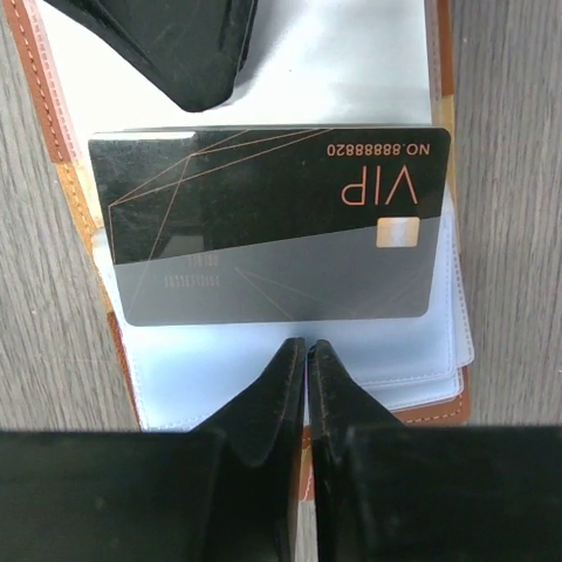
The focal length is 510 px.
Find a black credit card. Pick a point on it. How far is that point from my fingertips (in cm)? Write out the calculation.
Where the fingertips would meet: pixel (303, 348), depth ~ 14.9 cm
Black credit card: pixel (273, 223), depth ~ 12.9 cm
Forward = object depth - fingertip depth = 12.9 - 14.9 = -2.0 cm
Right of the fingertips ~ -0.7 cm
Down from the fingertips ~ -3.4 cm
Total distance = sqrt(forward**2 + right**2 + down**2) = sqrt((-2.0)**2 + (-0.7)**2 + (-3.4)**2) = 4.0 cm
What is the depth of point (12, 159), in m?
0.13
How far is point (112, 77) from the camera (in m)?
0.12
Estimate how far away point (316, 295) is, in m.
0.14
